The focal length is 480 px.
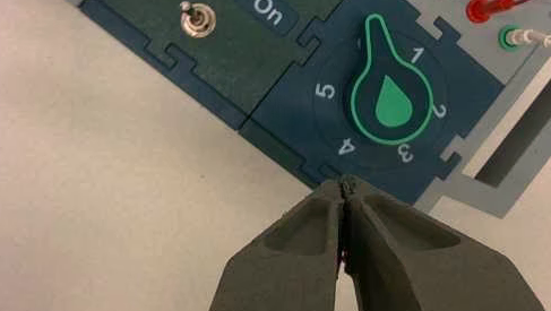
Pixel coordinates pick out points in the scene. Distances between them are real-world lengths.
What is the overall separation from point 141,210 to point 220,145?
0.070 m

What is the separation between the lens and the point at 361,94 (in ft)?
0.760

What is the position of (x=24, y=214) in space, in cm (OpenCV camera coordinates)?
(-16.9, 3.9, 34.4)

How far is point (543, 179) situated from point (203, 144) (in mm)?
257

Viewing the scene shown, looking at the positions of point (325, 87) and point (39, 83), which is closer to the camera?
point (325, 87)

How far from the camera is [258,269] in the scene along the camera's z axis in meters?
0.084

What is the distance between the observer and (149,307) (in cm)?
35.8

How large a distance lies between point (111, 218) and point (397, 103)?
0.218m

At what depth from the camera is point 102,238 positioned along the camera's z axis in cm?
34.9

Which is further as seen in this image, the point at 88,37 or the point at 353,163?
the point at 88,37

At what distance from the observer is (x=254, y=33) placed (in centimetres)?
24.5

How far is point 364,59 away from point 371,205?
13.5 cm

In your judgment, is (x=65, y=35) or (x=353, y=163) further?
(x=65, y=35)

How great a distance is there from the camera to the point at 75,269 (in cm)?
35.1

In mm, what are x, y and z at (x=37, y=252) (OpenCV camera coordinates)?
(-161, 65, 348)

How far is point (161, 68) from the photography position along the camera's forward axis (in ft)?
0.813

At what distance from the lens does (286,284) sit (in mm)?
79

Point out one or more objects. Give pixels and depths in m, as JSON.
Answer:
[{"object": "green teardrop knob", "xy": [388, 94], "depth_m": 0.232}]
